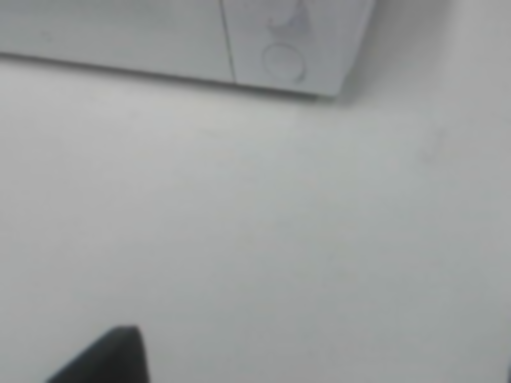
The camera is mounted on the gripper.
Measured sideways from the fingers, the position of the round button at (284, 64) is 17 millimeters to the left.
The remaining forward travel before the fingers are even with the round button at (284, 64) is 424 millimeters.
